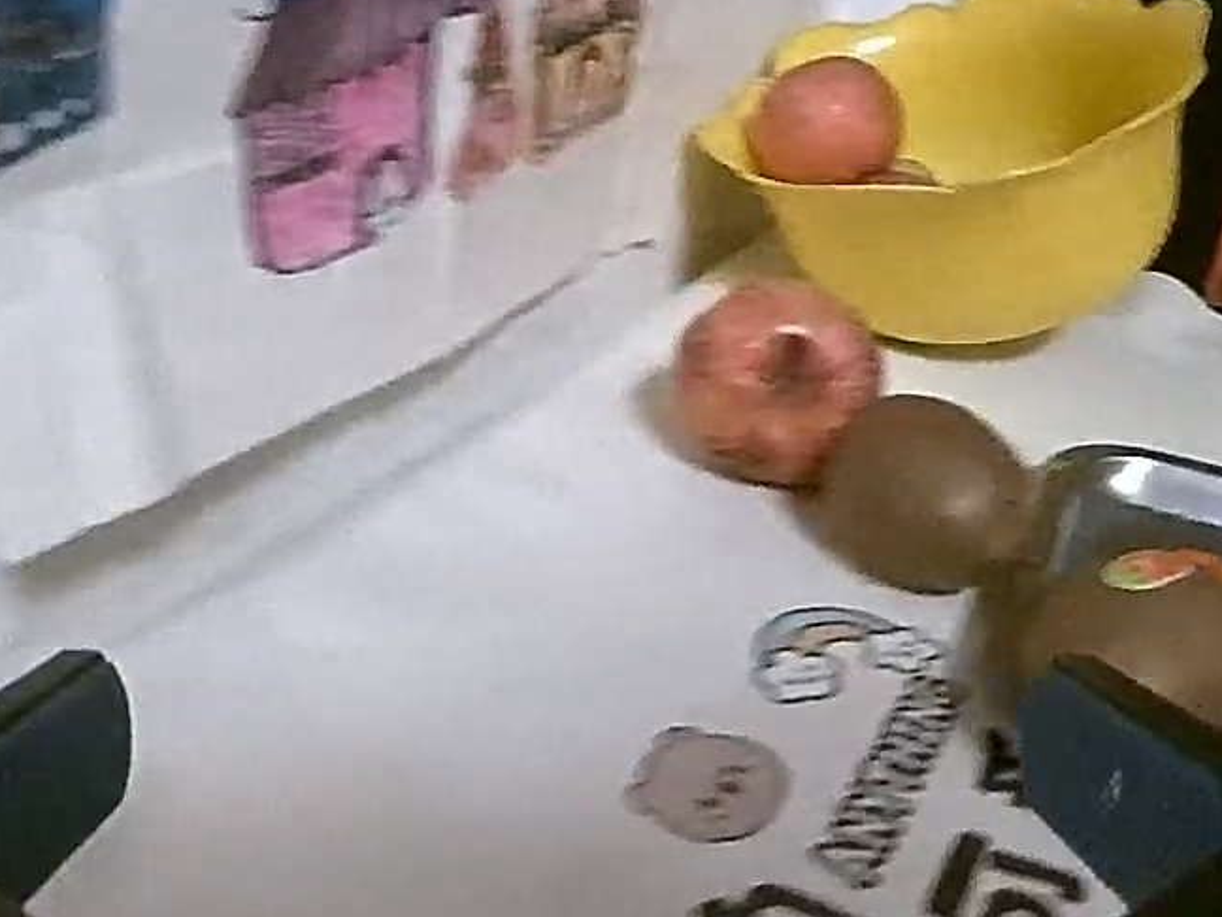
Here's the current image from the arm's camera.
Q1. How far apart are the yellow bowl seen at (1040, 95) and the kiwi seen at (924, 502) in real space, point to point? Tell me briefly.
A1. Roughly 322 mm.

Q2. Would you mind estimating how wide the kiwi seen at (924, 502) is? Tell me briefly.
A2. Around 61 mm, I'd say.

Q3. Check which of the kiwi seen at (924, 502) and the yellow bowl is farther from the camera. Answer in a sentence.
A3. That's the yellow bowl.

